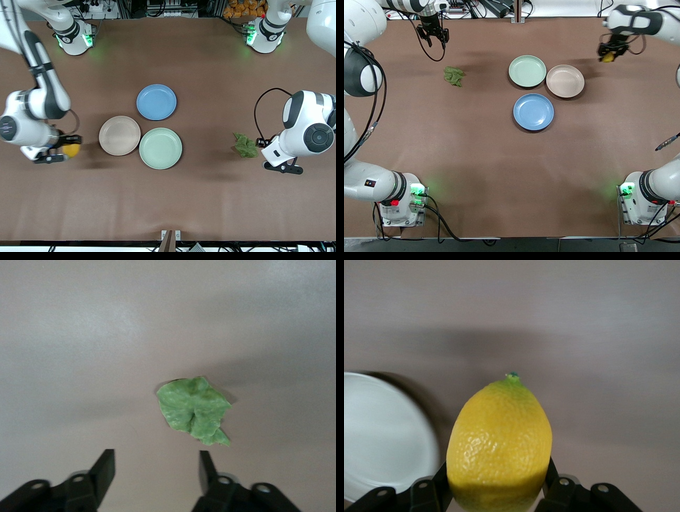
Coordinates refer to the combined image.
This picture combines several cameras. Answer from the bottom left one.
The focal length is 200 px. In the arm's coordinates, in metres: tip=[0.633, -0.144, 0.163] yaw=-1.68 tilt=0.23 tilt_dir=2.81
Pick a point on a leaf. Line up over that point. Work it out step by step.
Leaf: at (195, 410)
Where the gripper would land: (167, 399)
Error right in the image ≈ 0.042 m
Error up in the image ≈ -0.018 m
Image right, in the arm's axes = (cos(yaw), sin(yaw)) = (cos(-1.68), sin(-1.68)) = (-0.109, -0.994)
Image up, in the arm's axes = (-sin(yaw), cos(yaw)) = (0.994, -0.109)
Move = error right × image right + error up × image up = 0.042 × (-0.109, -0.994) + (-0.018) × (0.994, -0.109) = (-0.022, -0.040) m
New position = tip + move = (0.633, -0.144) + (-0.022, -0.040) = (0.611, -0.184) m
Length of the move = √((-0.022)² + (-0.040)²) = 0.046 m
Lined up already (within 0.02 m)? 0.046 ≥ 0.02, so no
